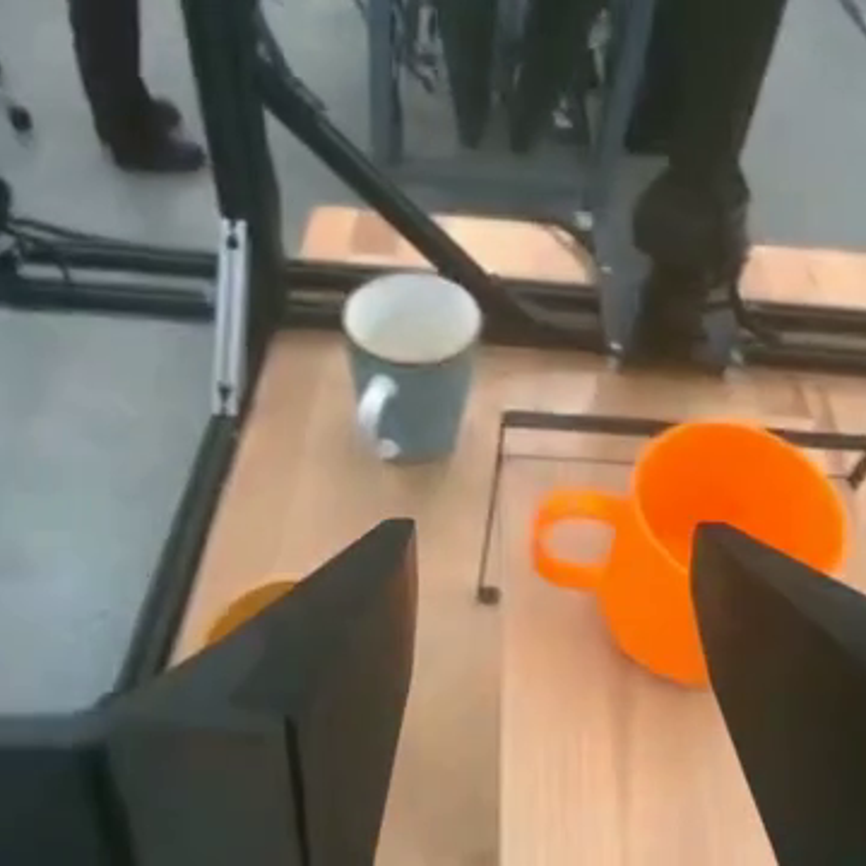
- The orange mug at [722, 472] is where the teal mug at [412, 316] has to end up. Which way does it move, left or right?
- Right.
- Would the teal mug at [412, 316] turn out narrow enough for fingers spreading to 37 millimetres? Return a boolean.
- False
- Answer farther or closer: relative to the camera, which way must the orange mug at [722, 472] move to reach the teal mug at [412, 316]?
- Farther.
- Tell me if the teal mug at [412, 316] is up or down from the orange mug at [722, 472] in this photo.
- Up.
